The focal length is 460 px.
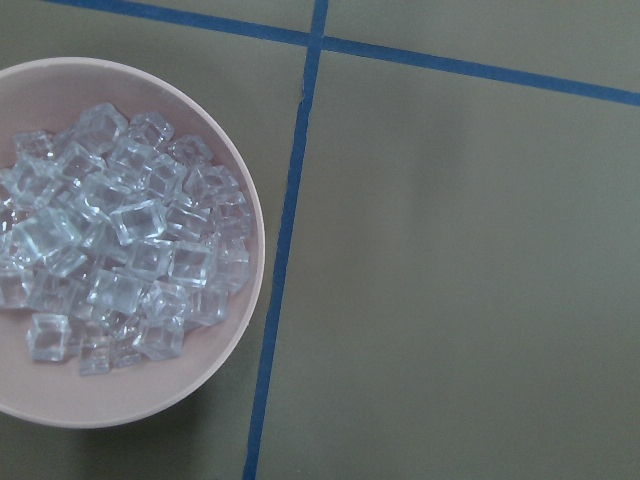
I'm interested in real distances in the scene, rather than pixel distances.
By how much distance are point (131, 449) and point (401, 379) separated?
0.709ft

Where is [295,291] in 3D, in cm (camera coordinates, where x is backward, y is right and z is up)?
(-35.9, -2.0, -4.1)

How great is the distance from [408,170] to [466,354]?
0.153m

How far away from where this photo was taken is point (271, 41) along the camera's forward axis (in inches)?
13.62

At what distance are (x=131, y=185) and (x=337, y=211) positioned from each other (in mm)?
148

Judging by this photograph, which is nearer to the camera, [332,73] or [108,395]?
[108,395]

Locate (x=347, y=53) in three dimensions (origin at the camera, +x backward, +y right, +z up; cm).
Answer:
(-34.9, 2.0, 14.0)

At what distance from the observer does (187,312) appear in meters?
0.306

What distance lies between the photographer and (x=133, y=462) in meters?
0.356

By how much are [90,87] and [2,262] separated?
0.125m

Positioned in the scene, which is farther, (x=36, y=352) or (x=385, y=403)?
(x=385, y=403)

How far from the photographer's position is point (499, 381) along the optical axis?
371 millimetres

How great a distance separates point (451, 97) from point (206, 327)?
0.248 m

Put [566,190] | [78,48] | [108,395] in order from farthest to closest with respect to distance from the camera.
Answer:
[566,190], [78,48], [108,395]

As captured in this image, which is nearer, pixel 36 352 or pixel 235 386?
pixel 36 352

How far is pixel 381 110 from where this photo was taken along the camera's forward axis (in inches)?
13.90

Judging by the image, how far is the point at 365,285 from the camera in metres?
0.361

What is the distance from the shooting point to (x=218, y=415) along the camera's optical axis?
360mm

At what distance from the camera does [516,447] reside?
374 millimetres

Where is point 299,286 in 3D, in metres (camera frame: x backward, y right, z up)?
(-0.358, -0.017, -0.037)

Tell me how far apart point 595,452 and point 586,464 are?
12 mm

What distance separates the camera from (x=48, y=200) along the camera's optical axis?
29.0cm

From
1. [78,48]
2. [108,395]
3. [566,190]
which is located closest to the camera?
[108,395]
